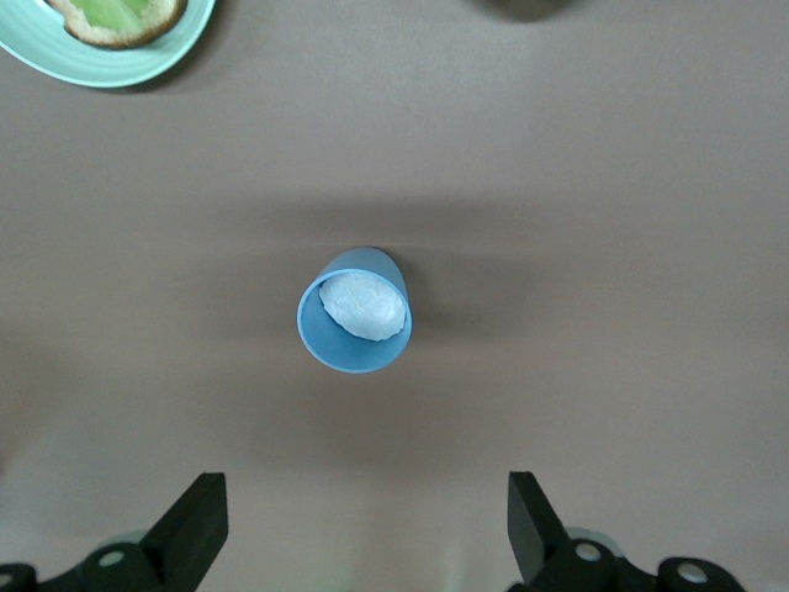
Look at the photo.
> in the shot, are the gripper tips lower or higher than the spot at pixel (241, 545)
Higher.
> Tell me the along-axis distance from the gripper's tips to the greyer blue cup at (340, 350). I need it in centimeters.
20.0cm.
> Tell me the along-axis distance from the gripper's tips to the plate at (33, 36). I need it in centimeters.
20.3cm.
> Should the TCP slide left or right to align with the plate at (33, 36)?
Left.
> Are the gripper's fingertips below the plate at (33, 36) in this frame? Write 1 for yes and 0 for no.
1.
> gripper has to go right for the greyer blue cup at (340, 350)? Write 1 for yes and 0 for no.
0
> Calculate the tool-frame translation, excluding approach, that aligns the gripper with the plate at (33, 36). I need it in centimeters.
Left by 25.5cm and up by 23.8cm.
